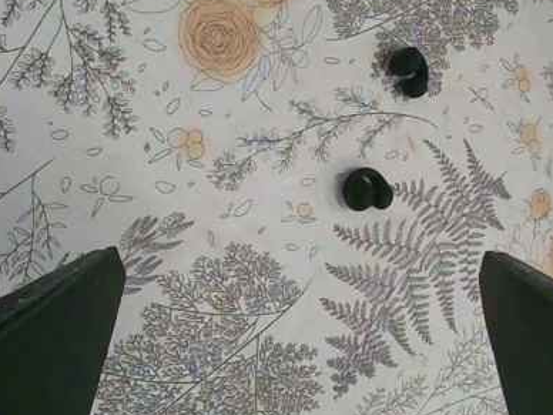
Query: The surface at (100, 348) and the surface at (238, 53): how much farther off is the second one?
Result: About 14.9 centimeters
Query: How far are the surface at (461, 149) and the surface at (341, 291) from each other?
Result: About 10.8 centimeters
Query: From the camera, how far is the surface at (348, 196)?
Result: About 30.9 centimeters
